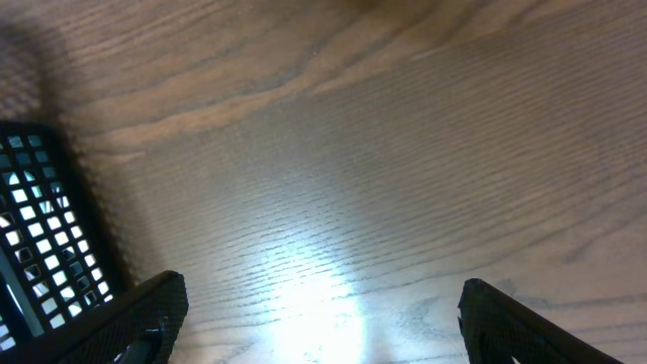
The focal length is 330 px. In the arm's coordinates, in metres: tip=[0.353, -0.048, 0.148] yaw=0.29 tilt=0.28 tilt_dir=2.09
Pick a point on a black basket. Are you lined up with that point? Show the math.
Black basket: pixel (64, 277)
Where the gripper would land: (334, 193)
Offset right in the picture ≈ -0.187 m
Offset up in the picture ≈ -0.055 m
Picture right, in the arm's axes = (cos(yaw), sin(yaw)) = (cos(0.29), sin(0.29)) = (0.958, 0.286)
Picture up, in the arm's axes = (-sin(yaw), cos(yaw)) = (-0.286, 0.958)
Move = offset right × picture right + offset up × picture up = -0.187 × (0.958, 0.286) + (-0.055) × (-0.286, 0.958) = (-0.163, -0.106) m
New position = tip + move = (0.353, -0.048) + (-0.163, -0.106) = (0.190, -0.154) m
Length of the move = √((-0.163)² + (-0.106)²) = 0.194 m
Lined up (within 0.02 m)? 0.194 ≥ 0.02, so no
